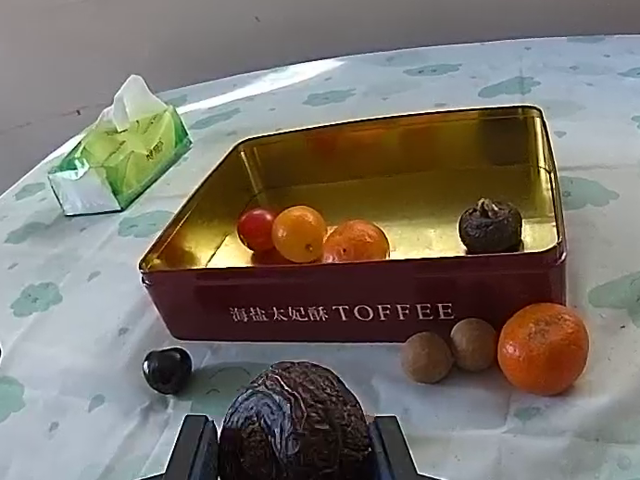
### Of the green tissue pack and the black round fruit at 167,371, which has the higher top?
It's the green tissue pack.

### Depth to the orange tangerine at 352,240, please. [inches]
I'd say 12.3 inches.

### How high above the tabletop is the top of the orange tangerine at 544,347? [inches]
It reaches 1.2 inches.

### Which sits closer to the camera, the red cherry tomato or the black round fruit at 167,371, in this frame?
That's the black round fruit.

